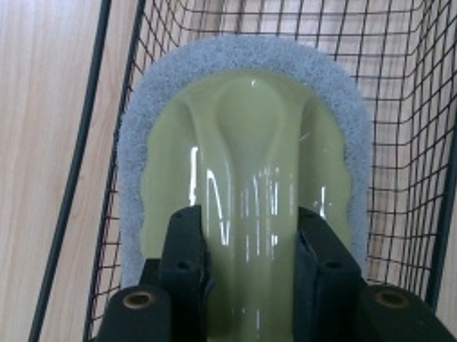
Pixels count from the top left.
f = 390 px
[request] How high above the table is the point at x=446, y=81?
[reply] ~0.000 m
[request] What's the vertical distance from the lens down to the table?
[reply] ~0.247 m
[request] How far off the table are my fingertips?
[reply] ~0.136 m
